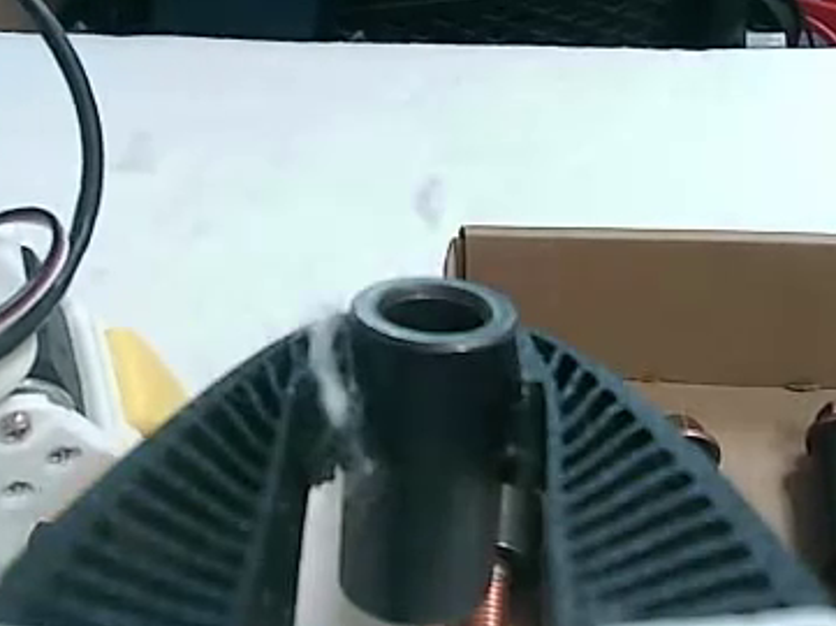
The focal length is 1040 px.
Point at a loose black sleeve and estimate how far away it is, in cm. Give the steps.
Location: (427, 488)
Opposite edges: (348, 452), (512, 452)
Size in pixels = 512 − 348 = 164 px
True size ≈ 1.9 cm
Distance = focal length × true size / size in pixels = 1040 × 1.9 / 164 = 12.0 cm
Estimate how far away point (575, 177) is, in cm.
35.0
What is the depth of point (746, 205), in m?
0.339
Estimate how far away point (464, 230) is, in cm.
25.2
